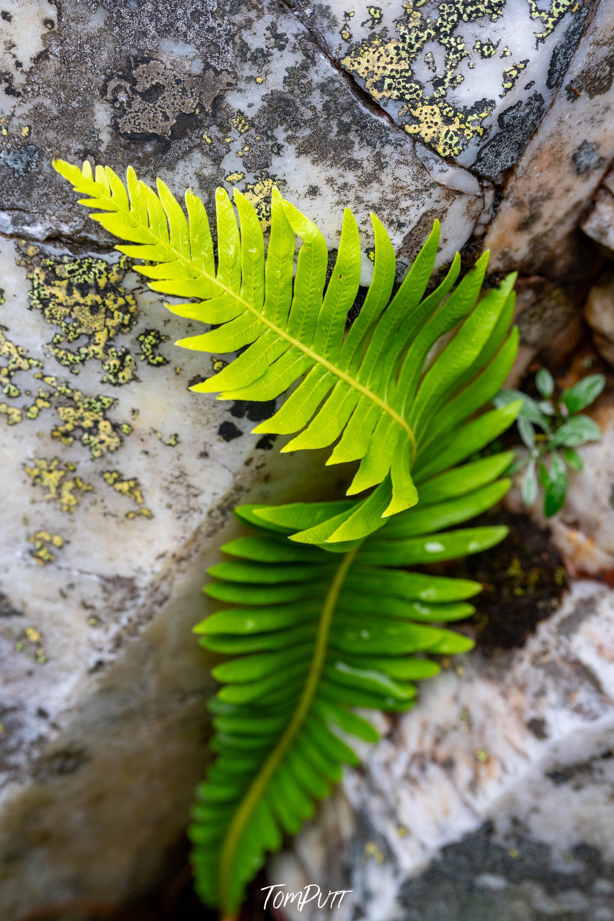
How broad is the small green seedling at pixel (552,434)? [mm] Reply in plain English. The small green seedling at pixel (552,434) measures 35 mm across.
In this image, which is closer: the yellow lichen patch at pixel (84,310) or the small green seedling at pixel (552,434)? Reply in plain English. Weighing the yellow lichen patch at pixel (84,310) against the small green seedling at pixel (552,434) for camera distance, the nearer is the yellow lichen patch.
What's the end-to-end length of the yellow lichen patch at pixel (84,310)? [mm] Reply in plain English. The overall length of the yellow lichen patch at pixel (84,310) works out to 43 mm.
